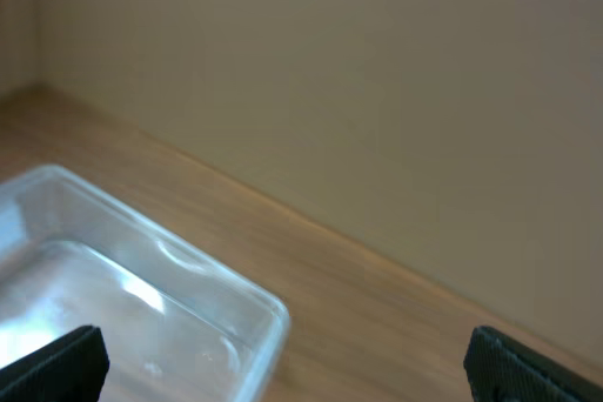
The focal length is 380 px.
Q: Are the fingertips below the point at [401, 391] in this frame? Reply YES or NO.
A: NO.
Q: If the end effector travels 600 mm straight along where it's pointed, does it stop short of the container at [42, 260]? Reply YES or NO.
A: NO.
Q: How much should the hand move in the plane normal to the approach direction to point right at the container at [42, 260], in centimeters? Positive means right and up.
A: (-29, -17)
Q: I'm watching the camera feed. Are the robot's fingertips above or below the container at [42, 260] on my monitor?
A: Below.
